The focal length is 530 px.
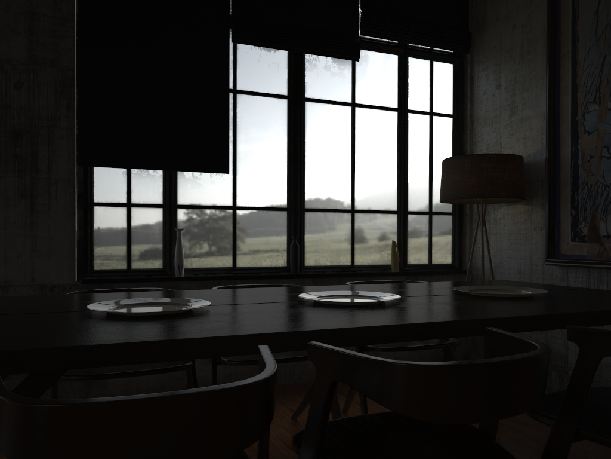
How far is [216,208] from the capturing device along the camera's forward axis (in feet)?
15.3

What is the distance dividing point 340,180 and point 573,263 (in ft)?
7.08

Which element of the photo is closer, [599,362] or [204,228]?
[599,362]

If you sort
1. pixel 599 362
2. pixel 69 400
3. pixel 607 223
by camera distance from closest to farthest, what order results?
1. pixel 69 400
2. pixel 599 362
3. pixel 607 223

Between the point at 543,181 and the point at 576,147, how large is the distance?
460mm

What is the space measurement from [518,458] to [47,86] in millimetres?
4194

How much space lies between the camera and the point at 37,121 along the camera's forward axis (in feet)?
13.2

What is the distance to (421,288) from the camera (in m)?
3.41

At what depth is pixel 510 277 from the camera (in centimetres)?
509

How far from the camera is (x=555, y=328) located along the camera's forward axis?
7.45 ft

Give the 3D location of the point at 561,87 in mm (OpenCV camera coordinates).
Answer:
(2162, -1342, 4472)

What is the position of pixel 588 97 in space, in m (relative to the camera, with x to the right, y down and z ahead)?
(2.26, -1.19, 4.23)

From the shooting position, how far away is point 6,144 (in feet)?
13.0

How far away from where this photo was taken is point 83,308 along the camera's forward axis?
240 centimetres

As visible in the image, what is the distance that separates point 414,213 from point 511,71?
163cm

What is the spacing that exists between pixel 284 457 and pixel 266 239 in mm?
2131

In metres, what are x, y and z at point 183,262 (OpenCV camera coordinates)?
(-1.02, 0.13, 4.43)

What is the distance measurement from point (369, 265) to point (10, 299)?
332 cm

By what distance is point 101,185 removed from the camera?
169 inches

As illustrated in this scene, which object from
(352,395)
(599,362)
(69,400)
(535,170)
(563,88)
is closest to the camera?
(69,400)

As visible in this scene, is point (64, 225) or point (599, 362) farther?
point (64, 225)

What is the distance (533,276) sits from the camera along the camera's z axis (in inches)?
190

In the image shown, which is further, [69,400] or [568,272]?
[568,272]
